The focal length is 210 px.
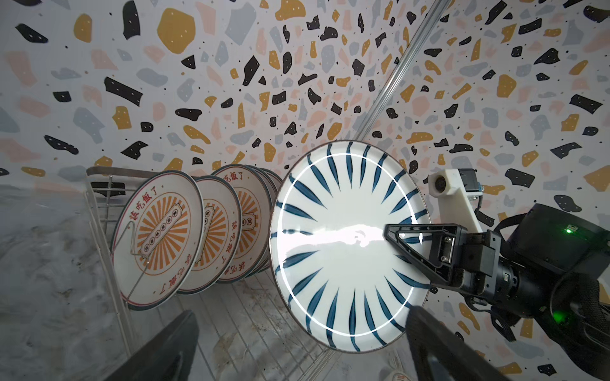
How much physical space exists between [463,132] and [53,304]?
37.08 inches

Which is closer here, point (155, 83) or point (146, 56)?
point (146, 56)

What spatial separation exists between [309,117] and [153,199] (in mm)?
477

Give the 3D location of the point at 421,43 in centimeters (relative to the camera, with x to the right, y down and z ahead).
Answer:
(40.6, -49.5, 72.0)

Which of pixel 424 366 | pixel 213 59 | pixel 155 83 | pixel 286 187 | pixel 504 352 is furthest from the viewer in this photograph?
pixel 504 352

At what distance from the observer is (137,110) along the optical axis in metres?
0.41

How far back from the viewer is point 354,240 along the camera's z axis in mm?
242

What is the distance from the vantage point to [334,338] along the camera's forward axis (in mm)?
208

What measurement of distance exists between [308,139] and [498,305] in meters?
0.58

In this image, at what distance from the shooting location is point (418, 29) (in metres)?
0.71

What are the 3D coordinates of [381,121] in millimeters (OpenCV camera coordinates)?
(300, -276, 798)

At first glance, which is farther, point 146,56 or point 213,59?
point 213,59

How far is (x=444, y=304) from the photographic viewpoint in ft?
2.07

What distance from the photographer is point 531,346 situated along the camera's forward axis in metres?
0.52

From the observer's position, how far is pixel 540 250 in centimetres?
23.1

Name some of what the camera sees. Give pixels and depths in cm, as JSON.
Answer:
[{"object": "sunburst plates", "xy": [158, 237], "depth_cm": 30.7}]

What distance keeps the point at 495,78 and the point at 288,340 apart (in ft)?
2.77

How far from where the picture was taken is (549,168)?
0.54 m
